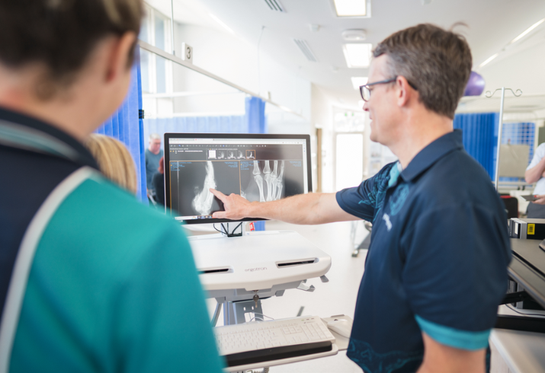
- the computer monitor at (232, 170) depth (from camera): 1473 mm
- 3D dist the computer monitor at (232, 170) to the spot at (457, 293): 897 mm
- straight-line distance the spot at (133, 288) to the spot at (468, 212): 582 mm
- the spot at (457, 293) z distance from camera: 742 mm
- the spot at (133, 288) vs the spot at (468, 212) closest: The spot at (133, 288)
